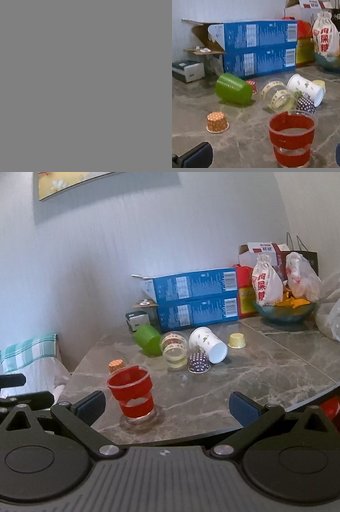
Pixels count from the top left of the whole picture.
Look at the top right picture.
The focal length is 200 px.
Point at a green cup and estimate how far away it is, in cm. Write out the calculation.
Position in the image: (234, 89)
Edges: (215, 83), (251, 97)
Size in pixels = √((251 - 215)² + (97 - 83)²) = 39 px
True size ≈ 10.1 cm
Depth = focal length · true size / size in pixels = 200 · 10.1 / 39 = 51.8 cm
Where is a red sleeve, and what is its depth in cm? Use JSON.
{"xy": [291, 141], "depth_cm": 25.9}
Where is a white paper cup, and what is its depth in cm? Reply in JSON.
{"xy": [306, 89], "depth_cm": 46.7}
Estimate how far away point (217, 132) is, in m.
0.385
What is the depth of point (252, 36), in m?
0.649
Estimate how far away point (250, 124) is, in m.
0.414
